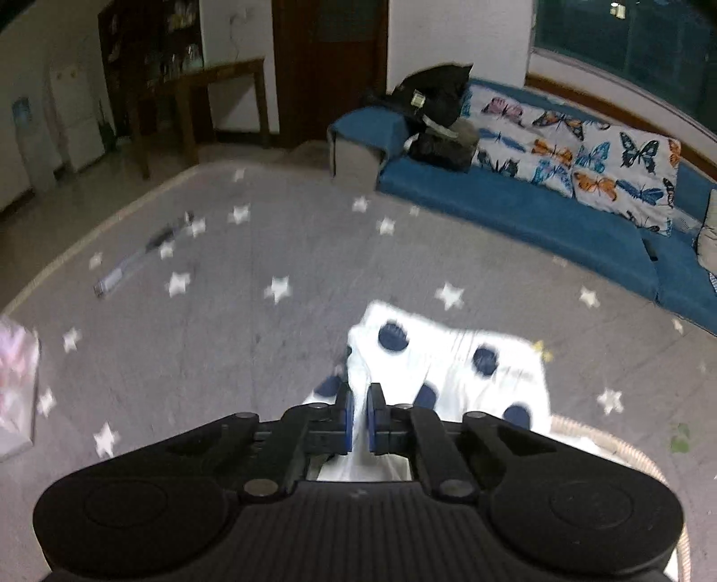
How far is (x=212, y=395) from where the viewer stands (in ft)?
0.640

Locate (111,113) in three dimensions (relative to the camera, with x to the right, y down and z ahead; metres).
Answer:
(-3.038, -2.441, 2.700)

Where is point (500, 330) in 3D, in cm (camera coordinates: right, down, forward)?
(10.8, 1.4, 23.7)

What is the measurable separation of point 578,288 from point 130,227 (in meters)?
0.519

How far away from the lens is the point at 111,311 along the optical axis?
0.802ft

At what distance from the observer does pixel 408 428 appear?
0.090 metres

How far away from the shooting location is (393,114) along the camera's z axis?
1.116m

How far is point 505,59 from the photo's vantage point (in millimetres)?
1224

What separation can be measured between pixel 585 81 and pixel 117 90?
4.571 meters

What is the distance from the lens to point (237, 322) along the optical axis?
239 millimetres

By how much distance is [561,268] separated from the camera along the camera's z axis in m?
0.292

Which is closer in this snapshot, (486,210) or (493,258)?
(493,258)

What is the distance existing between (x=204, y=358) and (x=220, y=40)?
2866mm

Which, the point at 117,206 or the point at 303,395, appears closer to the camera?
the point at 303,395

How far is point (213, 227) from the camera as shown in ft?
1.090

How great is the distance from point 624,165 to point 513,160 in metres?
0.573

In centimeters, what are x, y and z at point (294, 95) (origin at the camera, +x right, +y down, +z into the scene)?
(-45.9, -154.7, 199.0)

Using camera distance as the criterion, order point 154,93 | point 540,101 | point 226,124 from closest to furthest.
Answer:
1. point 540,101
2. point 154,93
3. point 226,124

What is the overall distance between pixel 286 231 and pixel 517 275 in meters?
0.227

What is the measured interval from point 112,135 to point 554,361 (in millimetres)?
4674

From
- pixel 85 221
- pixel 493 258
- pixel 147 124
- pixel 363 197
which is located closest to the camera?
pixel 493 258

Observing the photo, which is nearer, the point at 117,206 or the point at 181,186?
the point at 181,186

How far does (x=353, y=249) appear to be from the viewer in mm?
302
